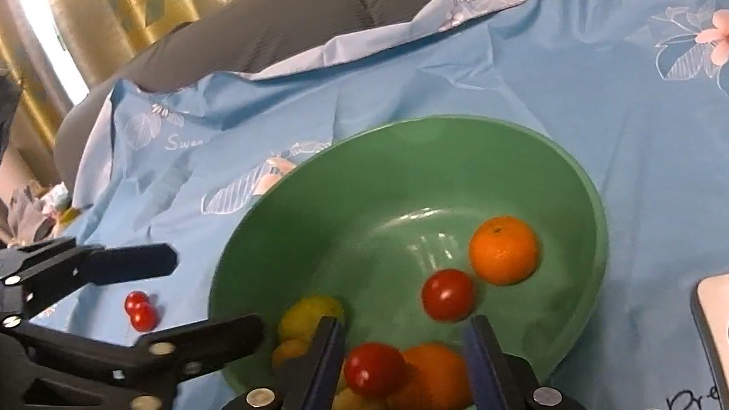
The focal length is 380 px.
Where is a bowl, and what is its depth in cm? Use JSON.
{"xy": [386, 209], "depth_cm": 27.4}
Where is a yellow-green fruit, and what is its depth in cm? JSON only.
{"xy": [304, 315], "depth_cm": 21.4}
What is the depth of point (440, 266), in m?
0.249
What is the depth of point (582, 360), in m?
0.180
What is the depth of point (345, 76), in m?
0.566
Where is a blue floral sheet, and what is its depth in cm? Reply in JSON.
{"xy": [612, 45], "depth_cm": 43.5}
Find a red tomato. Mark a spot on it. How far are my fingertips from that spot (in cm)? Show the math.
Where the fingertips would meet: pixel (410, 332), depth ≈ 12.9 cm
Red tomato: pixel (447, 290), depth ≈ 20.3 cm
Forward = object depth − fingertip depth = 20.3 − 12.9 = 7.4 cm
Right of the fingertips ≈ 2.1 cm
Down from the fingertips ≈ -0.3 cm
Total distance = √(forward² + right² + down²) = √(7.4² + 2.1² + (-0.3)²) = 7.7 cm
